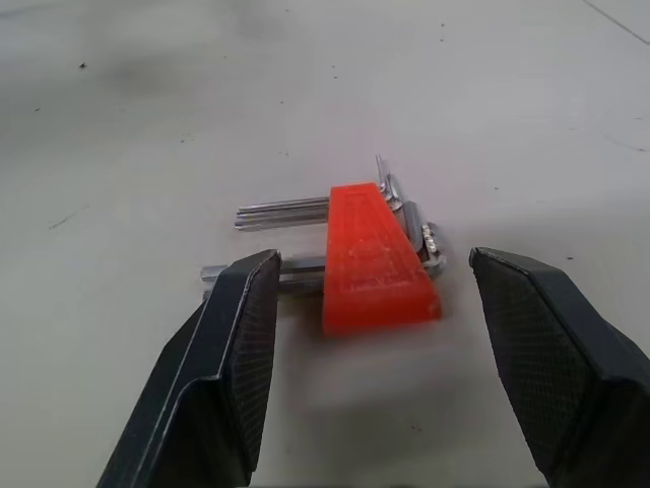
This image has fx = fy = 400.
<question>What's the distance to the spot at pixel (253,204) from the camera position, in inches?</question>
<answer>5.1 inches</answer>
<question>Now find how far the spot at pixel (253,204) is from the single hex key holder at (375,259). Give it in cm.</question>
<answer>4.7 centimetres</answer>
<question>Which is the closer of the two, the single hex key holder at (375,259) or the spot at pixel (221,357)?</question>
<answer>the spot at pixel (221,357)</answer>
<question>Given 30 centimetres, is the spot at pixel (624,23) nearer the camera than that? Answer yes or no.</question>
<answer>yes</answer>
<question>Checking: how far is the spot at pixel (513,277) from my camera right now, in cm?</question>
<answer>8.0 centimetres</answer>
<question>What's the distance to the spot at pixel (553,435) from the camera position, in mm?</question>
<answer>67 millimetres</answer>
